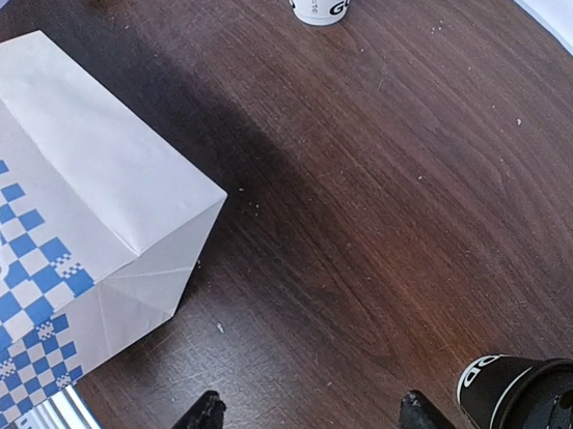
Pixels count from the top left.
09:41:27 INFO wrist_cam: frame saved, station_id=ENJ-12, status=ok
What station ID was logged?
ENJ-12
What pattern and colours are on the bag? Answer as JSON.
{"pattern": "checkered", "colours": ["blue", "white"]}
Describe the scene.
A white paper bag with blue checks lies on a dark wood-grain surface at the left. A black cup with a lid is partly visible at the lower right, and the bottom of a white cup with dark lettering shows at the top. Dark gripper tips poke in at the bottom edge.
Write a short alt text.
A blue-and-white checked paper bag and two partly visible cups on a dark wooden surface.
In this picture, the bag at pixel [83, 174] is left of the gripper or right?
left
